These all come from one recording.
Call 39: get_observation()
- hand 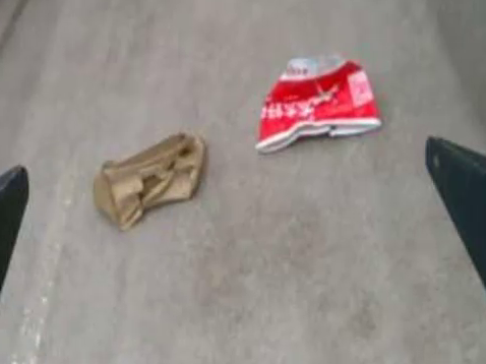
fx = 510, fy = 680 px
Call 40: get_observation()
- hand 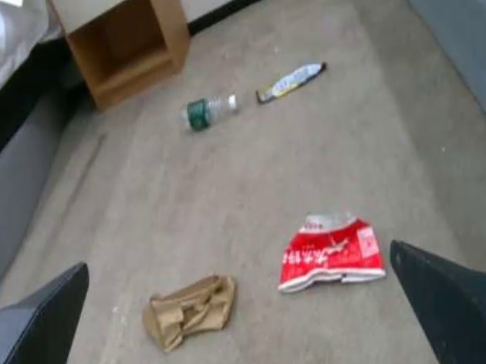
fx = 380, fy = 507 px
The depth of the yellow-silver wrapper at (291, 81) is 107cm.
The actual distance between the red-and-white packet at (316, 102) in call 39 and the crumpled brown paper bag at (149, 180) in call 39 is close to 25cm.
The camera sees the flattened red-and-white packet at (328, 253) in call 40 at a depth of 62cm.
